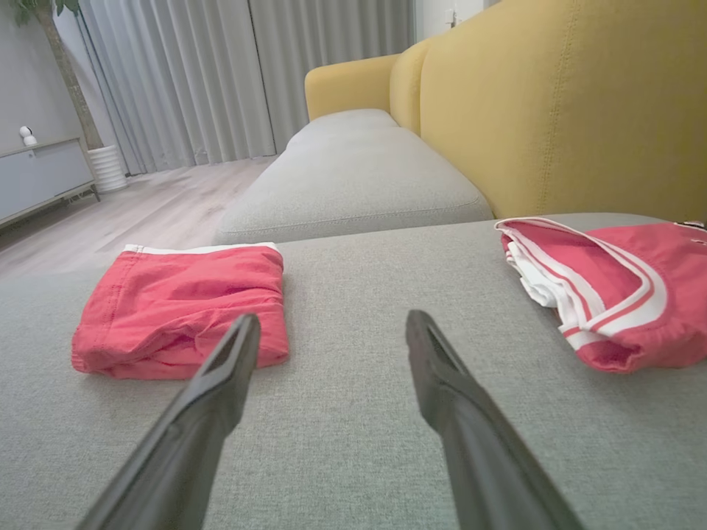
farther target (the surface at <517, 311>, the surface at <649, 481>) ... the surface at <517, 311>
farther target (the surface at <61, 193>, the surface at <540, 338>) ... the surface at <61, 193>
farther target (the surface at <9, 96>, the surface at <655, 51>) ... the surface at <9, 96>
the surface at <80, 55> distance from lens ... 318.4 centimeters
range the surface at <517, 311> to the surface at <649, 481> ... 13.4 centimeters
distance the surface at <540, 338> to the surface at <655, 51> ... 50.1 centimeters
